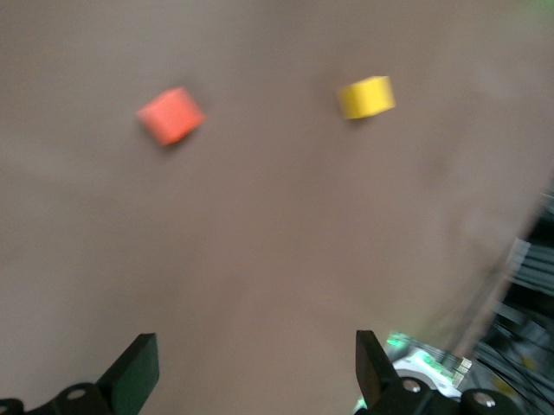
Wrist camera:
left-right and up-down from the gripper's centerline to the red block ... Left: 12.3 centimeters / up: 15.7 centimeters
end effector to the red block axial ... 26.3 centimeters
